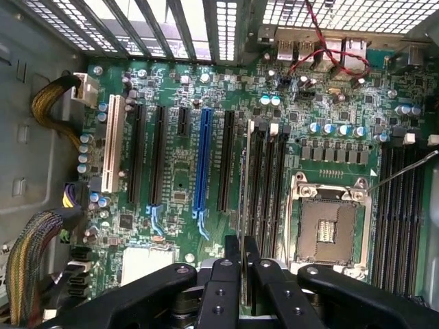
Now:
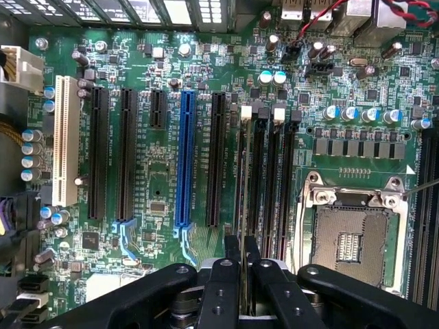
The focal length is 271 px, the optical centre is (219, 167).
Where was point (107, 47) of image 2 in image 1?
[146, 74]
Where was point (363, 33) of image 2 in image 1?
[337, 70]
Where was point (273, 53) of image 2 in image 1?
[271, 83]
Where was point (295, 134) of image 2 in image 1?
[286, 143]
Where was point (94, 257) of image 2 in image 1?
[128, 234]
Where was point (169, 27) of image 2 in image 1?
[194, 61]
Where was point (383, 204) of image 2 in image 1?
[352, 198]
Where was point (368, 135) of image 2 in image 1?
[341, 145]
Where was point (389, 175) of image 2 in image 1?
[357, 176]
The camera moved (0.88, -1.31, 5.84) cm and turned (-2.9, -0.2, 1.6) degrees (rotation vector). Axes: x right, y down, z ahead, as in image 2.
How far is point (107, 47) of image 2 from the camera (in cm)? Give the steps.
Match in image 1: (146, 74)
Lens distortion: small
Corrected for the turn = (146, 74) rotated by (2.9, 0.2, -1.6) degrees = (143, 61)
Disparity in x = 143 - 107 = 36 px
Pixels from centre = 143 - 219 = -76 px
Depth = (focal length × move right - pixels from centre × move ahead) / disparity = (271 × 0.88 - (-76) × 5.84) / 36 = (238.48 - (-443.84)) / 36 = 682.32 / 36 = 19.0 cm
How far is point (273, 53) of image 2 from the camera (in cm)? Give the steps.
Match in image 1: (271, 83)
Lens distortion: small
Corrected for the turn = (271, 83) rotated by (2.9, 0.2, -1.6) degrees = (270, 66)
Disparity in y = 66 - 53 = 13 px
Pixels from centre = 66 - 167 = -101 px
Depth = (focal length × move down - pixels from centre × move ahead) / disparity = (271 × (-1.31) - (-101) × 5.84) / 13 = (-355.01 - (-589.84)) / 13 = 234.83 / 13 = 18.1 cm
